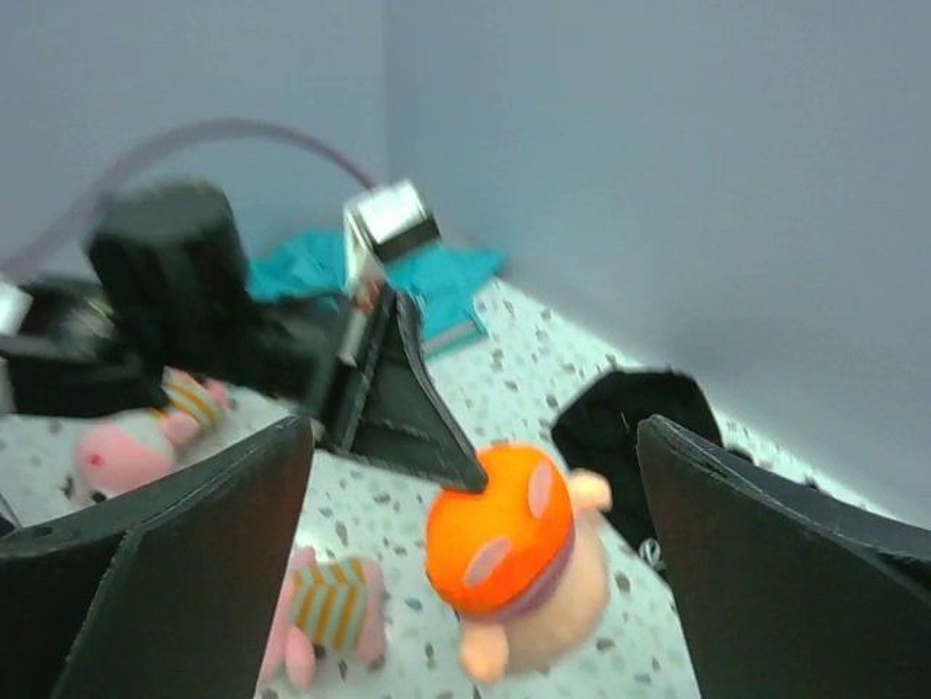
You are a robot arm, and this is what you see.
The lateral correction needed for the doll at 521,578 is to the right.
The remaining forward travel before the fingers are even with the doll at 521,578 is 0.014 meters.
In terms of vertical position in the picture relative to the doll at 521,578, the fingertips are further up.
